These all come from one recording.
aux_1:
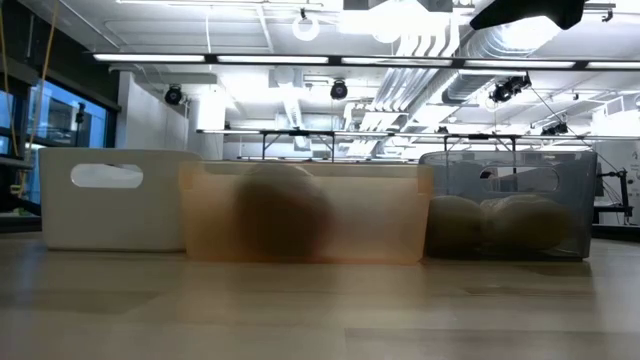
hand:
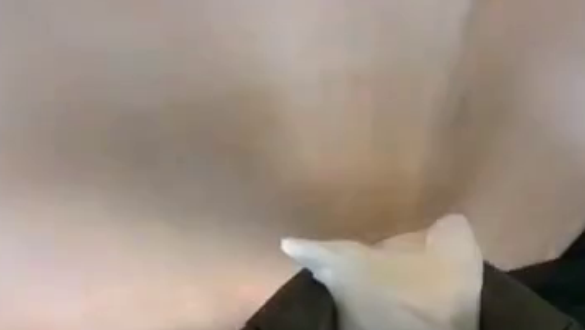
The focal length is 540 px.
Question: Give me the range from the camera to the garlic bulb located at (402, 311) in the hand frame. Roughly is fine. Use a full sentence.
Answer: From where the picture was taken, the garlic bulb located at (402, 311) in the hand frame is about 9 centimetres away.

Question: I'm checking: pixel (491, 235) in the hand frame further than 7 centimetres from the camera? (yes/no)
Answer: yes

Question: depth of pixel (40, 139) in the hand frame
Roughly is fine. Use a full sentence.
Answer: Pixel (40, 139) in the hand frame lies at roughly 7 centimetres from the camera.

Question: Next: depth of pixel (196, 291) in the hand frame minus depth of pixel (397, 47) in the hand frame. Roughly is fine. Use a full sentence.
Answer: Pixel (196, 291) in the hand frame is more remote from the camera than pixel (397, 47) in the hand frame by 5 centimetres.

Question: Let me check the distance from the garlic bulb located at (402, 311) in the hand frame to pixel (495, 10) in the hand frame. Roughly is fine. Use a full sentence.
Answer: The real-world distance between the garlic bulb located at (402, 311) in the hand frame and pixel (495, 10) in the hand frame is approximately 5 centimetres.

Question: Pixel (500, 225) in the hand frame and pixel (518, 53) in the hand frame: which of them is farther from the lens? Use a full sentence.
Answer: Between pixel (500, 225) in the hand frame and pixel (518, 53) in the hand frame, the more distant from the lens is pixel (500, 225) in the hand frame.

